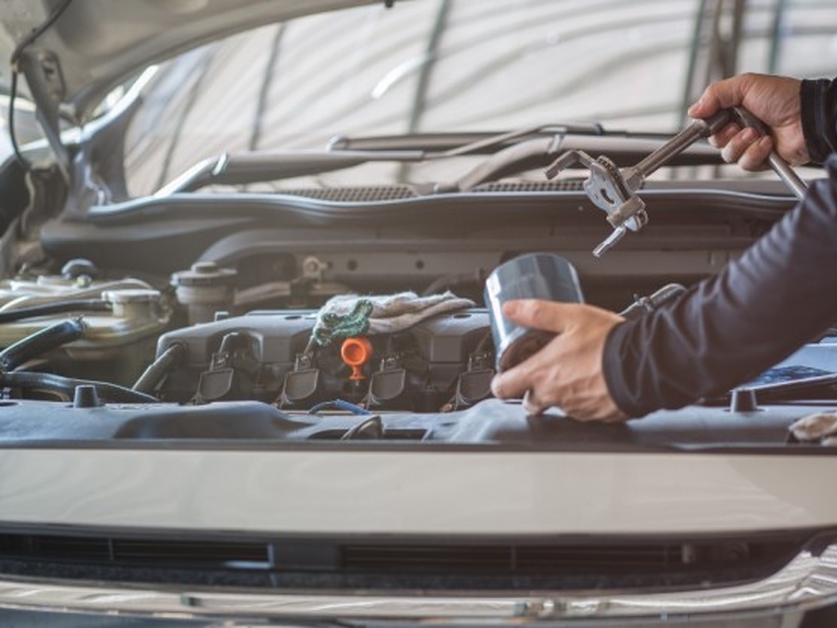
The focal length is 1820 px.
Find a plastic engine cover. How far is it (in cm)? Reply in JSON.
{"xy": [322, 369], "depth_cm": 212.0}
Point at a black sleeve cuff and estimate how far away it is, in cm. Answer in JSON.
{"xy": [619, 371], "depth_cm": 164.6}
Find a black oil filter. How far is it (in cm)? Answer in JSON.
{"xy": [527, 286], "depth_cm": 178.7}
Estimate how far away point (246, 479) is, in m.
1.685
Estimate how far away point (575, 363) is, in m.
1.674
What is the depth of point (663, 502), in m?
1.621
